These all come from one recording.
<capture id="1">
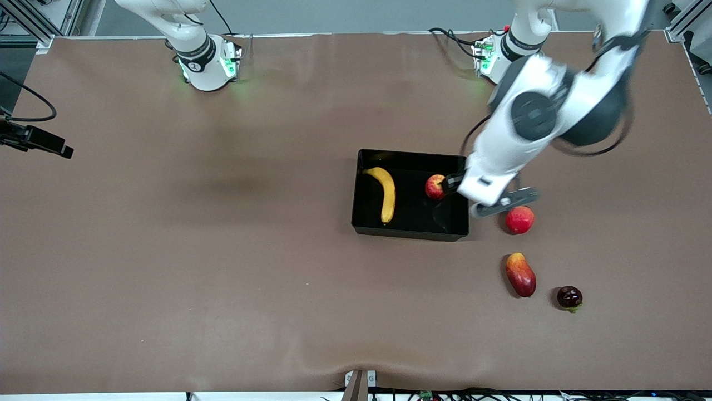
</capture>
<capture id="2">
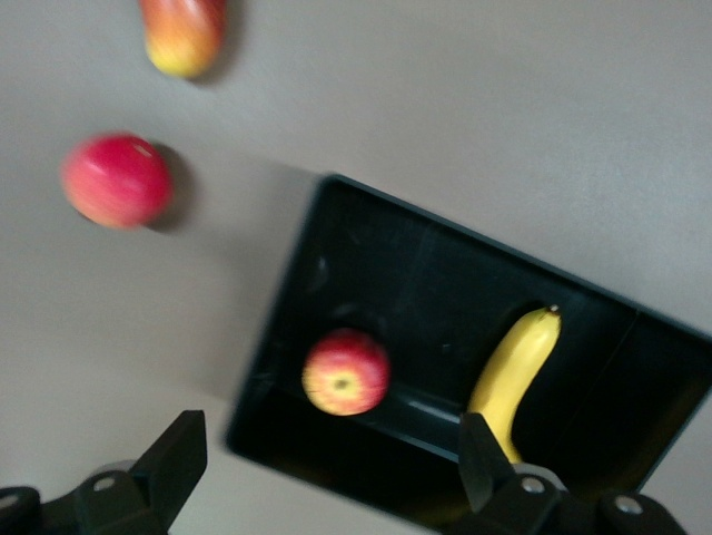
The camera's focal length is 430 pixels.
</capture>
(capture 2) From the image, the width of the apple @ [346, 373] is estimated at 7.5 cm.
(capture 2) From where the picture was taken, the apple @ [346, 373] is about 35.9 cm away.
